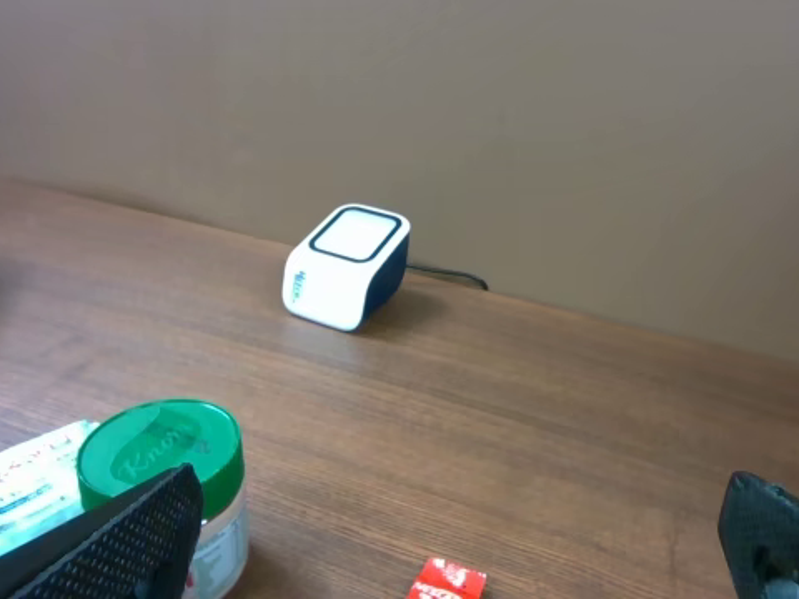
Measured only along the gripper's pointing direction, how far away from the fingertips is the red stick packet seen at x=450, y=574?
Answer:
128 millimeters
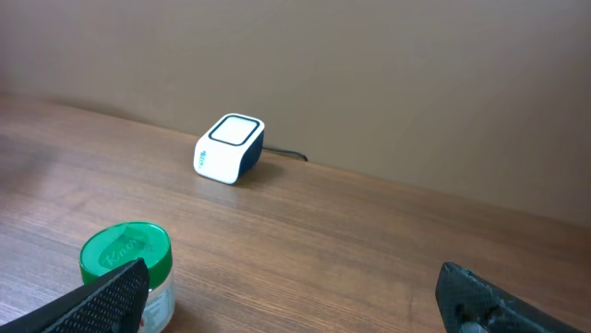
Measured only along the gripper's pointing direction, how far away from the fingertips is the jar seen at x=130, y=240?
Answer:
126 millimeters
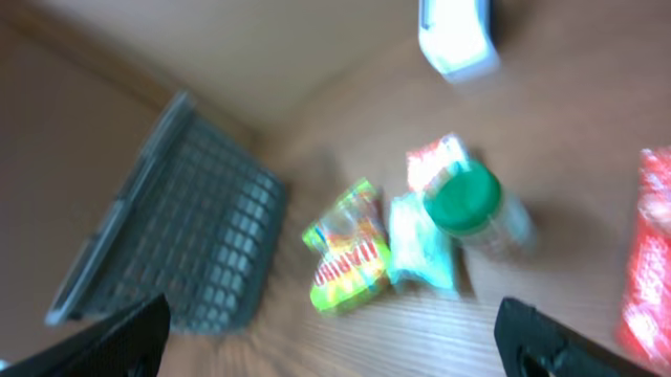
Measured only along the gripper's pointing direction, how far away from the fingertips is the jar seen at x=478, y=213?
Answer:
178 millimeters
